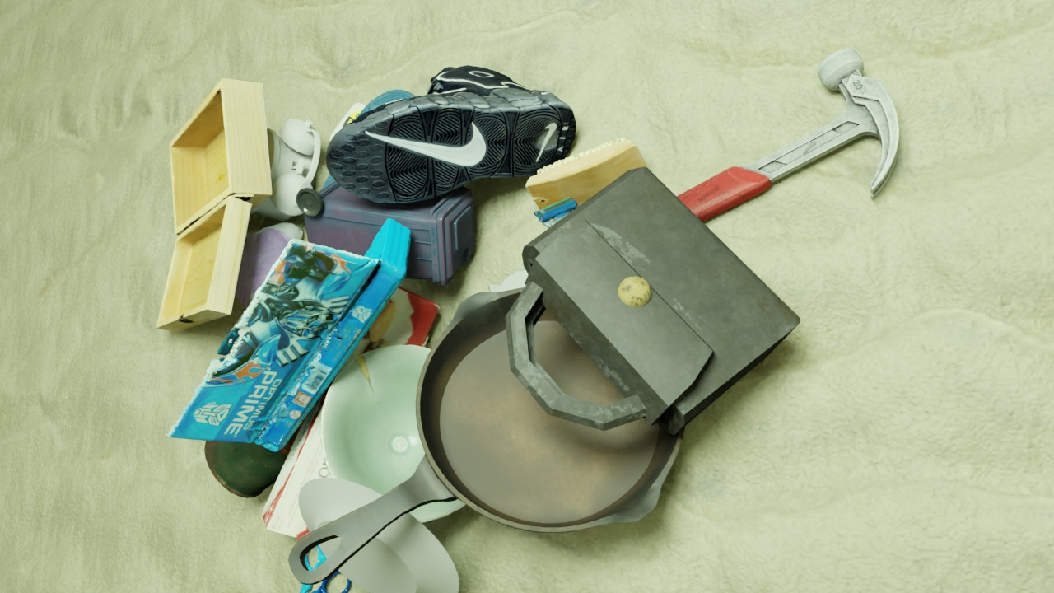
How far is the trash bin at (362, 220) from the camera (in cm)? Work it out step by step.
Edge pixels: (304, 223), (476, 236)
Physical size across the line of sight ~ 17.7 cm
Size in pixels = sqrt((476 - 304)**2 + (236 - 223)**2) = 172 px
Focal length ~ 760 px
Depth = focal length * physical size / size in pixels = 760 * 17.7 / 172 = 78.2 cm
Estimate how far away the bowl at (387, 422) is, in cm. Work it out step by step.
Edge pixels: (382, 347), (420, 521)
Physical size across the line of sight ~ 17.5 cm
Size in pixels = sqrt((420 - 382)**2 + (521 - 347)**2) = 178 px
Depth = focal length * physical size / size in pixels = 760 * 17.5 / 178 = 74.7 cm
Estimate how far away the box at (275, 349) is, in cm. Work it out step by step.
Edge pixels: (390, 219), (235, 442)
Physical size across the line of sight ~ 24.9 cm
Size in pixels = sqrt((390 - 235)**2 + (442 - 219)**2) = 272 px
Depth = focal length * physical size / size in pixels = 760 * 24.9 / 272 = 69.6 cm
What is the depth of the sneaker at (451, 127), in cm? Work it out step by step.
Edge pixels: (326, 165), (569, 106)
Physical size across the line of sight ~ 25.2 cm
Size in pixels = sqrt((569 - 326)**2 + (165 - 106)**2) = 250 px
Depth = focal length * physical size / size in pixels = 760 * 25.2 / 250 = 76.6 cm
